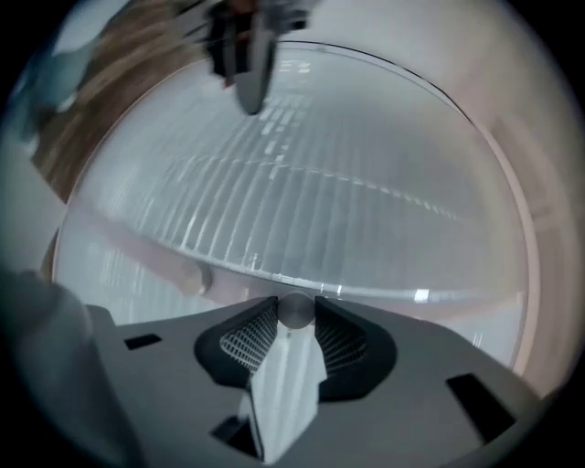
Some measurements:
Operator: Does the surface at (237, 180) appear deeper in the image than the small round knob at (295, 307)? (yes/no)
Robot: Yes
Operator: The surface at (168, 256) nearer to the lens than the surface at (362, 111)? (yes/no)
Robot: Yes
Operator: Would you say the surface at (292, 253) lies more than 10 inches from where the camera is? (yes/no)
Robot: No
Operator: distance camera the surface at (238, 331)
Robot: ~2.3 inches
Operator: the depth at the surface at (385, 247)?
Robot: ~6.3 inches
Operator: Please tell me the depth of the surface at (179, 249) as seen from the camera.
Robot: ~6.1 inches
